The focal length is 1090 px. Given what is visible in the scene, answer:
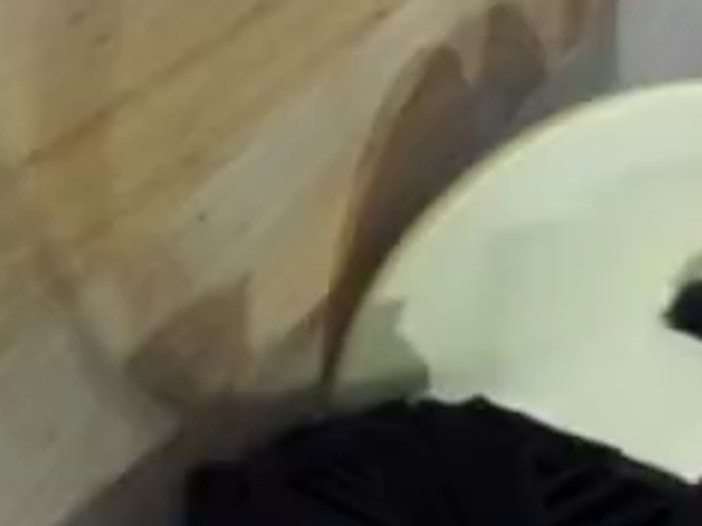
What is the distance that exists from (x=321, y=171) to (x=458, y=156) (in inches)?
2.13

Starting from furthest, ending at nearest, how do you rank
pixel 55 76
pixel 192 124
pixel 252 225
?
pixel 252 225 → pixel 192 124 → pixel 55 76

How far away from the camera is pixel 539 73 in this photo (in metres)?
0.252

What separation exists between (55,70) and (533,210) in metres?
0.101

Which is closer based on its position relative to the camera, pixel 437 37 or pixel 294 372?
pixel 294 372

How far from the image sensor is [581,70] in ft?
0.909

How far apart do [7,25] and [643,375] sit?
0.506 feet

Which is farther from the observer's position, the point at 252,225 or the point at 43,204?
the point at 252,225

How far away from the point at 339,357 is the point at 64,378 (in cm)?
6.3

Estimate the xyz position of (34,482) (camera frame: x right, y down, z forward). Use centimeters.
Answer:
(-3.9, 2.7, 12.9)

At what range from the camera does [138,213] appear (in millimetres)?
135

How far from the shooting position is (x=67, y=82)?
0.117 metres

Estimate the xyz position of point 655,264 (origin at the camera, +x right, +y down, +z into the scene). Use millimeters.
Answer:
(54, 1, 213)

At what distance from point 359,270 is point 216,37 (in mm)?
50

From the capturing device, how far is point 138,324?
0.463 ft

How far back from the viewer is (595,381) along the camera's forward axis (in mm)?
220

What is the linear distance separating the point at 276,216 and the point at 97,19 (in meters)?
0.053

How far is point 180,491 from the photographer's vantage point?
16.1cm

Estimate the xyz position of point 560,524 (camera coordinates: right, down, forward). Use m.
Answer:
(0.030, 0.038, 0.164)

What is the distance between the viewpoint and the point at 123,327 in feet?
0.452

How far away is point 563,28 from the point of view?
0.258 m

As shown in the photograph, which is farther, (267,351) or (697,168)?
(697,168)

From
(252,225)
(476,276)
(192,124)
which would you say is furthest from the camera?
(476,276)
